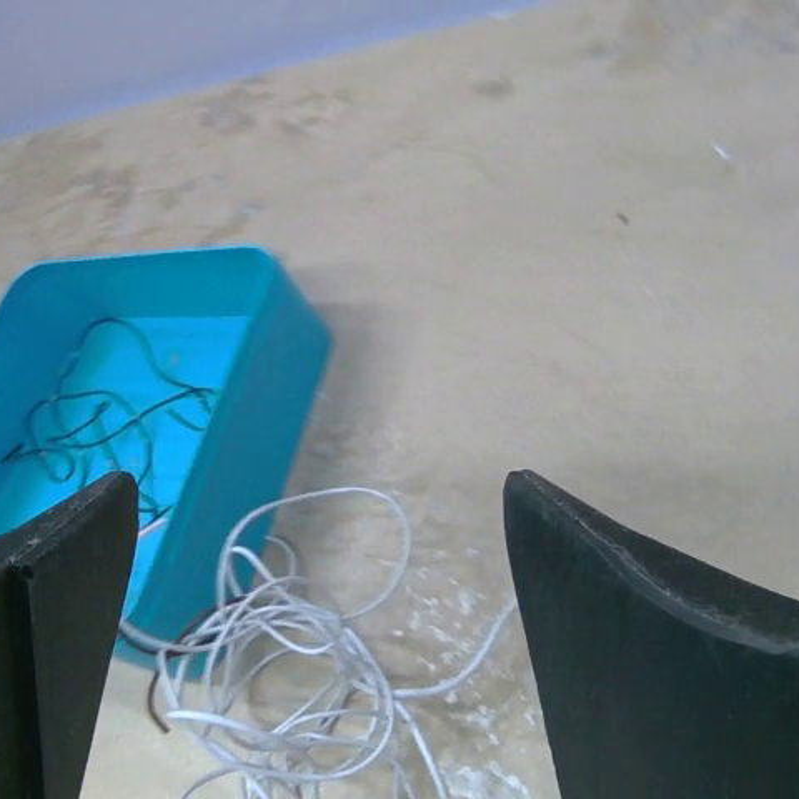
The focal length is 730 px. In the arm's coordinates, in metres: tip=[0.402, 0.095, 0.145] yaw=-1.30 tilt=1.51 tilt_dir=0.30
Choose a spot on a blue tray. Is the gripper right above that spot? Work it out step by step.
Blue tray: at (197, 317)
Spot straight below the gripper: (500, 658)
Error right in the image: about -0.142 m
Error up in the image: about 0.204 m
Image right, in the arm's axes = (cos(yaw), sin(yaw)) = (cos(-1.30), sin(-1.30)) = (0.267, -0.964)
Image up, in the arm's axes = (-sin(yaw), cos(yaw)) = (0.964, 0.267)
Move = error right * image right + error up * image up = -0.142 * (0.267, -0.964) + 0.204 * (0.964, 0.267) = (0.159, 0.191) m
Target = tip + move = (0.402, 0.095) + (0.159, 0.191) = (0.561, 0.286) m
Distance to move = sqrt(0.159^2 + 0.191^2) = 0.249 m
Lined up (within 0.02 m)? 0.249 >= 0.02, so no
